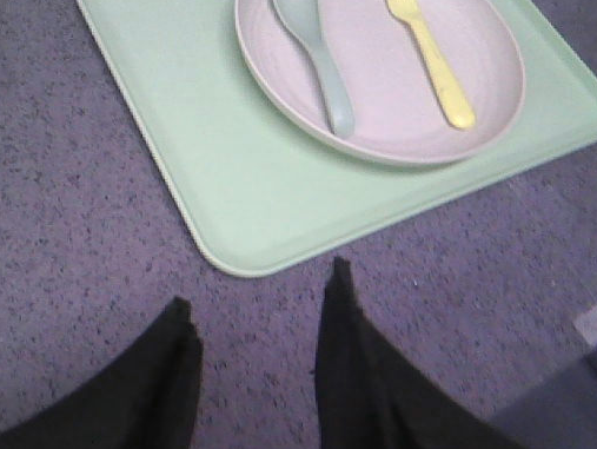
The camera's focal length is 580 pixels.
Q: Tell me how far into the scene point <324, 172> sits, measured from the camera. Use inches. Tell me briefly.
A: Seen from the camera, point <324, 172> lies at a depth of 15.2 in.
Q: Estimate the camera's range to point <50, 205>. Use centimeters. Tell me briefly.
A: The z-distance from the camera to point <50, 205> is 32.7 cm.
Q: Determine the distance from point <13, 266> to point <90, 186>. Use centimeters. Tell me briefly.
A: distance from point <13, 266> to point <90, 186> is roughly 6.3 cm
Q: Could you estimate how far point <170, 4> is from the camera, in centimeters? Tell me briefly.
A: Seen from the camera, point <170, 4> lies at a depth of 41.7 cm.
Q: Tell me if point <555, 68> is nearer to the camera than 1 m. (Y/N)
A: Y
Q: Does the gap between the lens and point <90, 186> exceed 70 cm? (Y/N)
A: N
